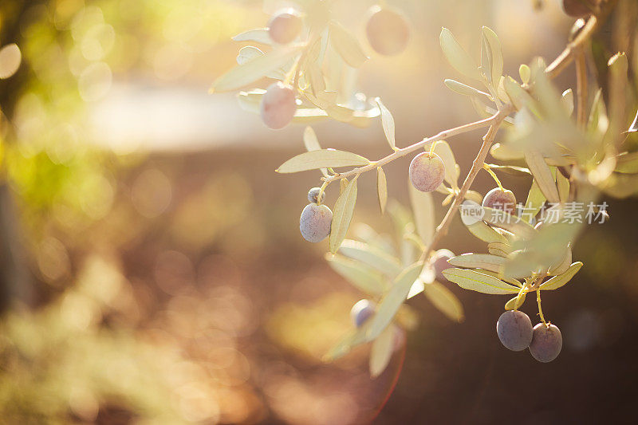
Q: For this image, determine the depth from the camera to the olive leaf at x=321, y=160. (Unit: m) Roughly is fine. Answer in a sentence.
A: The olive leaf at x=321, y=160 has a depth from the camera of 0.28 meters.
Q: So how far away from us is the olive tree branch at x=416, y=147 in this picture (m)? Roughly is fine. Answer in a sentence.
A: The distance between the lens and the olive tree branch at x=416, y=147 is 0.26 meters.
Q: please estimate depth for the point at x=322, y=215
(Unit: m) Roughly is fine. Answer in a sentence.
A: The distance between the lens and the point at x=322, y=215 is 0.28 meters.
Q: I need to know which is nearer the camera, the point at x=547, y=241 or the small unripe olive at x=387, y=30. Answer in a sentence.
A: Between the point at x=547, y=241 and the small unripe olive at x=387, y=30, the one closer to the camera is the point at x=547, y=241.
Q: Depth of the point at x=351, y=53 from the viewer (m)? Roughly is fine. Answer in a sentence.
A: Looking through the camera, the point at x=351, y=53 is about 0.26 meters away.
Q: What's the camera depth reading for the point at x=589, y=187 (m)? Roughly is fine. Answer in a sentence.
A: From where the picture was taken, the point at x=589, y=187 is about 0.22 meters away.
